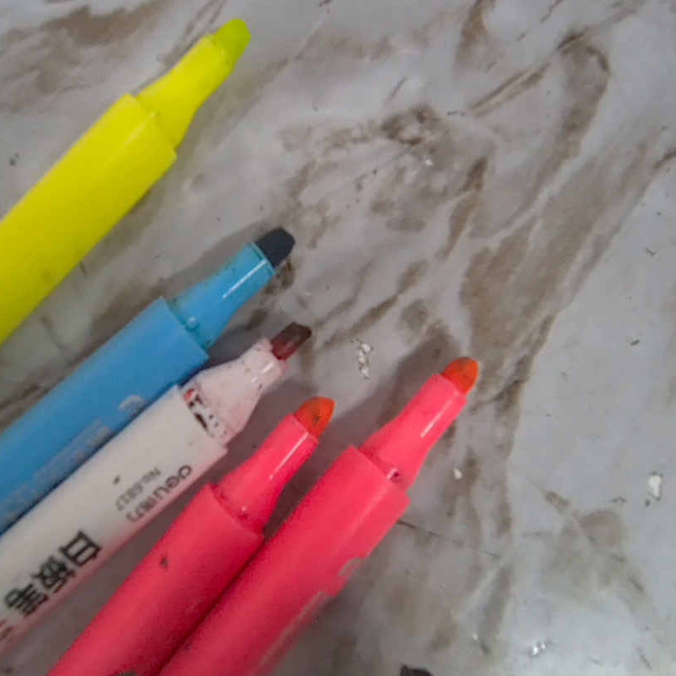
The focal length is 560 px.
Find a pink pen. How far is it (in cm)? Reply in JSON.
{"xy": [304, 566], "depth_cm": 9.8}
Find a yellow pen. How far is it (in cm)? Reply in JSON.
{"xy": [93, 186], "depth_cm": 10.7}
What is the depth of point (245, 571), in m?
0.10
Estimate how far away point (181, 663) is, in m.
0.10
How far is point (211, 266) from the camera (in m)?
0.12
